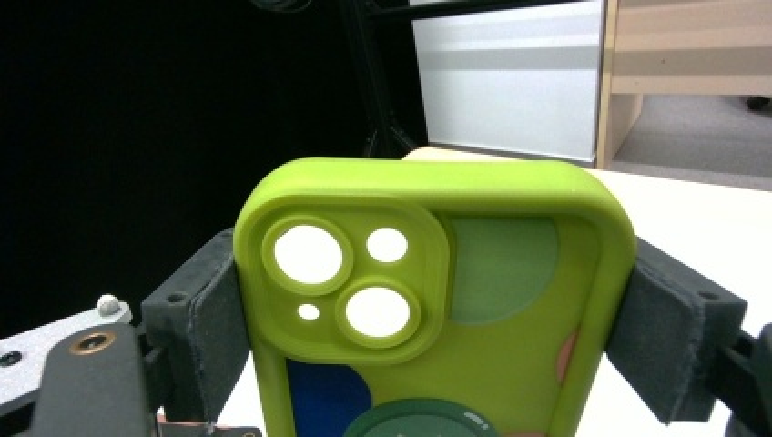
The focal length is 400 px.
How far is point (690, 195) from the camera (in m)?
0.410
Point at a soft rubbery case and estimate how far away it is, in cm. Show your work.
Position in the image: (432, 272)
Edge pixels: (243, 297), (619, 297)
Size in pixels = 619 - 243 = 376 px
Real size ~ 7.5 cm
Depth = focal length * real size / size in pixels = 400 * 7.5 / 376 = 8.0 cm
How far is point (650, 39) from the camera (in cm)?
116.5
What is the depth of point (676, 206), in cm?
38.5
